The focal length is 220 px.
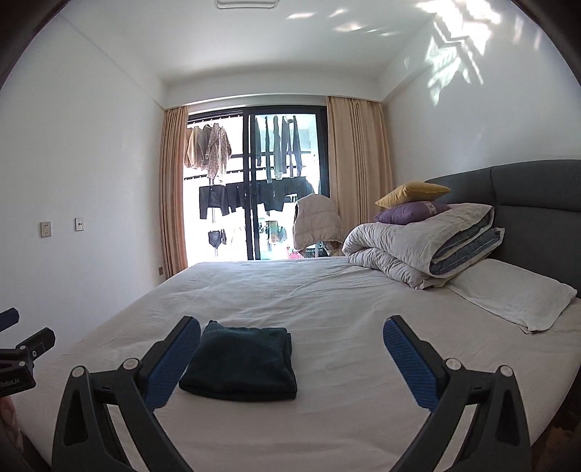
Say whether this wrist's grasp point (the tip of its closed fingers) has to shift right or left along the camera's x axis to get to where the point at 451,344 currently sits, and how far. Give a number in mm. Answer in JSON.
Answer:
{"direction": "right", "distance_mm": 450}

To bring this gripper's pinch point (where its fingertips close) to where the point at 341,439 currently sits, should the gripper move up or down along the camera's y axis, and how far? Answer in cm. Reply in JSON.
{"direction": "down", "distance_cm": 26.5}

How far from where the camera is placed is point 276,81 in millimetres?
2125

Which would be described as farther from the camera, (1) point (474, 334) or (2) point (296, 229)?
(2) point (296, 229)

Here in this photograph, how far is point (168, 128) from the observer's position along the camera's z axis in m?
2.170

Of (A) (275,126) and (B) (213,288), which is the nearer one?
(B) (213,288)

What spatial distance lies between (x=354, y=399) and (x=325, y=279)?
33.60 inches

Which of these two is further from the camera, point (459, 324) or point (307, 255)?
point (307, 255)

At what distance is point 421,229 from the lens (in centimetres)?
93.2

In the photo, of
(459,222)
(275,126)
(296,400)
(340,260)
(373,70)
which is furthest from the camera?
(275,126)

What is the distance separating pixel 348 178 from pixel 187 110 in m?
2.200

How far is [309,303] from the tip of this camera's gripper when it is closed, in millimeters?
758

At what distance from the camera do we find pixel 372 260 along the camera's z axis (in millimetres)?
1284

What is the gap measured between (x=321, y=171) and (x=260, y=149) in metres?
0.912

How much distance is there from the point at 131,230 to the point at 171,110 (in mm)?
1654

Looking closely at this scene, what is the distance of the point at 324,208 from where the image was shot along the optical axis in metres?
2.378

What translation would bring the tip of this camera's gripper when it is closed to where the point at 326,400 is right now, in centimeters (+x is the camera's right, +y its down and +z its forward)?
(6.8, 25.1, 22.9)

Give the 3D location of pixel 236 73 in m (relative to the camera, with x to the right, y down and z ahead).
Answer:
(-0.681, -2.200, 2.045)

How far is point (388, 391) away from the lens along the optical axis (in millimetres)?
357

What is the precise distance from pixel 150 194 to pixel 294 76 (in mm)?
2213

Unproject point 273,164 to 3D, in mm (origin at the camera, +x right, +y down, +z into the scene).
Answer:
(-242, -1208, 2950)

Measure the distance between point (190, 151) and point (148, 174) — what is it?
93.4cm

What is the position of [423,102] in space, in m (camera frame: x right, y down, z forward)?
(1.358, -1.520, 1.606)

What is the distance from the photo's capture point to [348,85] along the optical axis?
2206 mm

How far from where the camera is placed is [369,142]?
7.956 feet

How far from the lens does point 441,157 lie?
5.300ft

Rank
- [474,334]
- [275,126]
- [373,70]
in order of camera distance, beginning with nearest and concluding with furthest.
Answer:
[474,334] < [373,70] < [275,126]
